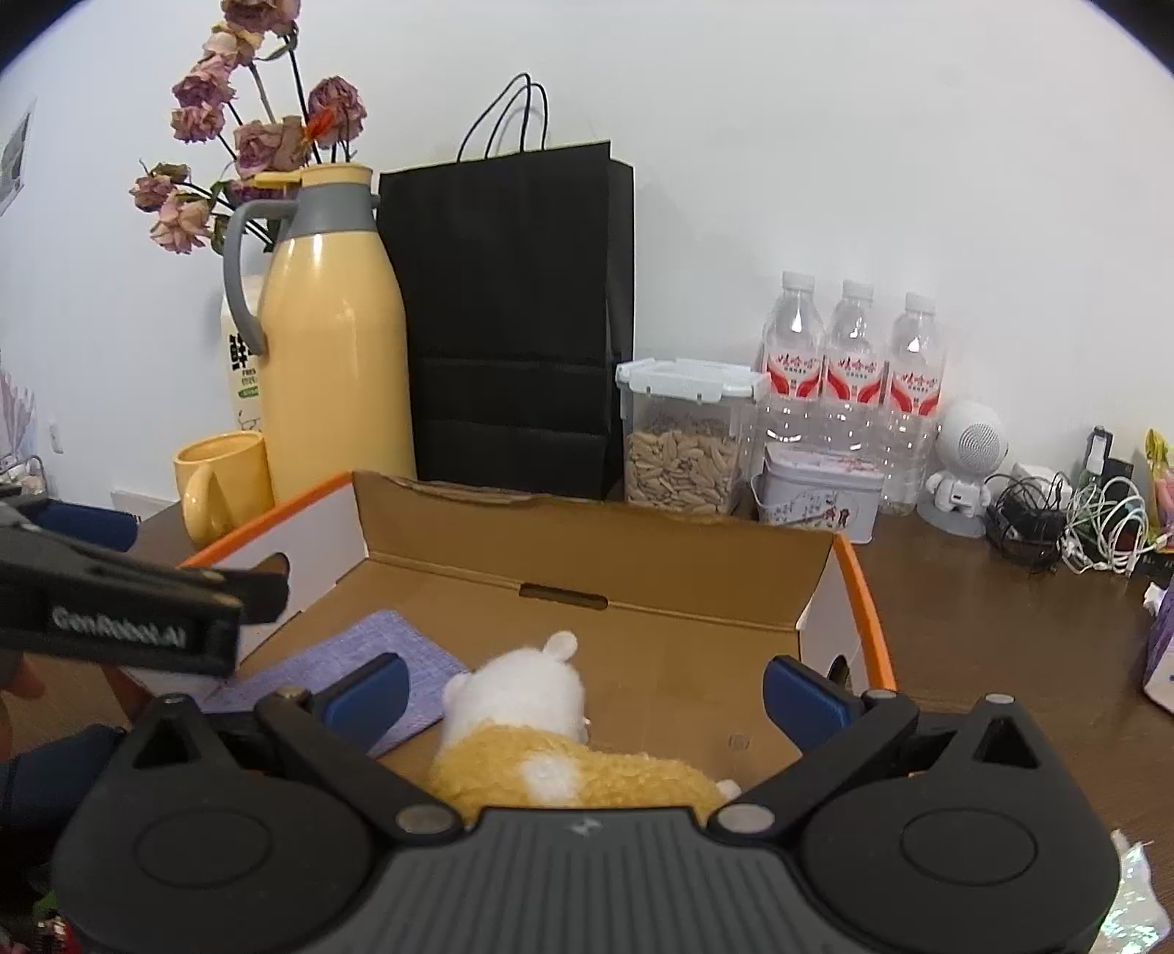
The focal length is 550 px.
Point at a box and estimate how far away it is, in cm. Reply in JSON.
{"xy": [690, 415], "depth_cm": 42.9}
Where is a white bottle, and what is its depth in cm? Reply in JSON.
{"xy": [919, 346], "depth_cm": 43.1}
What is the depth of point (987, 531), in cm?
45.9
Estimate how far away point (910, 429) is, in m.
0.454
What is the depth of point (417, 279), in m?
0.475
